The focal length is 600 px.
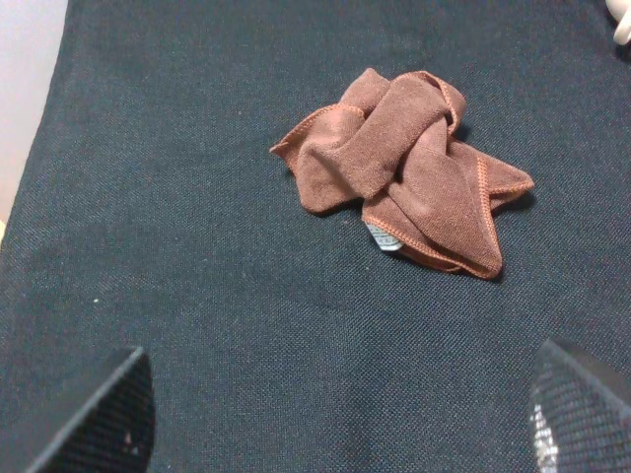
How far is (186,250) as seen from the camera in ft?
1.317

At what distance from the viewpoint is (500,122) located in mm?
459

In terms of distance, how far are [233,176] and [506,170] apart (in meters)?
0.190

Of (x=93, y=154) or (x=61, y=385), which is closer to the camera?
(x=61, y=385)

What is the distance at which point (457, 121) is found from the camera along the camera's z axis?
16.30 inches

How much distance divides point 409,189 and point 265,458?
182 mm

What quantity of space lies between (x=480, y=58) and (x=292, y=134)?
186 millimetres

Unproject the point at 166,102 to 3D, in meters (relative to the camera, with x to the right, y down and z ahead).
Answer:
(-0.121, -0.107, 0.468)

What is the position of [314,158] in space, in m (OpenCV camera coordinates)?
(-0.005, -0.055, 0.400)

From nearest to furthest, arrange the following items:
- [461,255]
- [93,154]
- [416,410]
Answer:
[416,410] < [461,255] < [93,154]

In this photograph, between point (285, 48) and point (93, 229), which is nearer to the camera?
point (93, 229)

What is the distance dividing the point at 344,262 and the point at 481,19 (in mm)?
267

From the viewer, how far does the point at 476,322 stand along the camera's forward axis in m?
0.376

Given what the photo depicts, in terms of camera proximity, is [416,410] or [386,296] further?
[386,296]

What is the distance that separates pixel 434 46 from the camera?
19.71 inches

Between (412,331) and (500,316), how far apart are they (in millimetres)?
57

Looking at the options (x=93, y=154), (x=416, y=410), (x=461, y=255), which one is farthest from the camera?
(x=93, y=154)

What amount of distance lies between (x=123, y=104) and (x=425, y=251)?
0.261 metres

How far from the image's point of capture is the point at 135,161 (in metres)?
0.439

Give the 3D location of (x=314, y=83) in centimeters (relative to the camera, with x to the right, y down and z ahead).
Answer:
(-0.5, -12.5, 47.9)

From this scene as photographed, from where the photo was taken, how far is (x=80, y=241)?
0.405 meters

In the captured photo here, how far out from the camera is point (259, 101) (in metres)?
0.470

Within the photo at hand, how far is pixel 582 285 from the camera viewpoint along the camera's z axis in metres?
0.390
